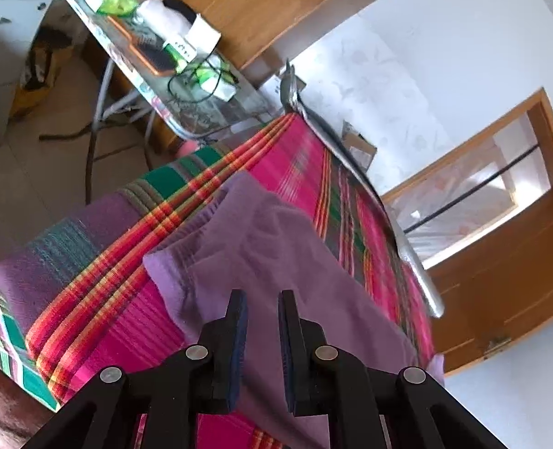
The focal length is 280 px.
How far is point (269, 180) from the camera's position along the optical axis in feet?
1.16

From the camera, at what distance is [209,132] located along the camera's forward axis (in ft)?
1.85

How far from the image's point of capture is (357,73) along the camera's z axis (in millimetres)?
1369

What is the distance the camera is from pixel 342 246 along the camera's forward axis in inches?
17.19

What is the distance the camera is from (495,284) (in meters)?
1.37

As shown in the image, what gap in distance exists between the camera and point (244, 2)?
0.83 m

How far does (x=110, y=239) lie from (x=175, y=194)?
74 millimetres

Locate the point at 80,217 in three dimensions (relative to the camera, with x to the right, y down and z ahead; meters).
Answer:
(-0.114, -0.004, 0.137)

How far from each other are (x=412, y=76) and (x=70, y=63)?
1855 mm

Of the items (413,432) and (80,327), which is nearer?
(413,432)

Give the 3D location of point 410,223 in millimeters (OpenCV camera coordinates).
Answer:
(1016, -7, 1984)

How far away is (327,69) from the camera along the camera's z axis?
4.590 feet

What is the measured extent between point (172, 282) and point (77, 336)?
62 mm

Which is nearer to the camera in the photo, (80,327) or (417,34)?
(80,327)

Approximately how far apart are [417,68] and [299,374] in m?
1.69

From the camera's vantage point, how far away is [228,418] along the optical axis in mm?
142

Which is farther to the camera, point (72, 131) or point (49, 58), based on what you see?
point (72, 131)
